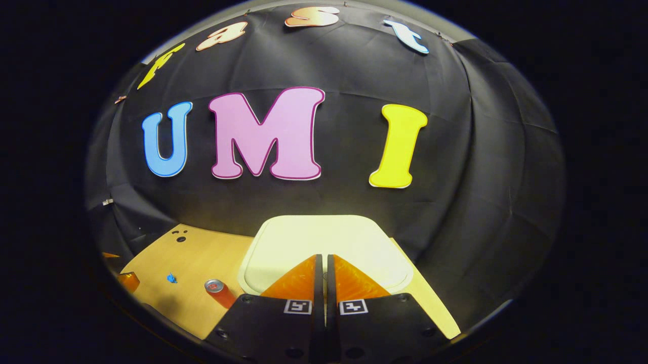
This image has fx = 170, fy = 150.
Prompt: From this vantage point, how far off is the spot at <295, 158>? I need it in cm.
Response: 44.7 cm.

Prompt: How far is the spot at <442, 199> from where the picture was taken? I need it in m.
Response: Looks like 0.522 m.

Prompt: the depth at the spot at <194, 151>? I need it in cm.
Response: Its depth is about 40.3 cm.

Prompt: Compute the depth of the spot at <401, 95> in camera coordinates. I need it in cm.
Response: The spot at <401, 95> sits about 37.2 cm away.

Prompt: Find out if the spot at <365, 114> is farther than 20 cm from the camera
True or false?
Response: true

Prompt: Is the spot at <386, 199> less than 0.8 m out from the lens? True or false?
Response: true

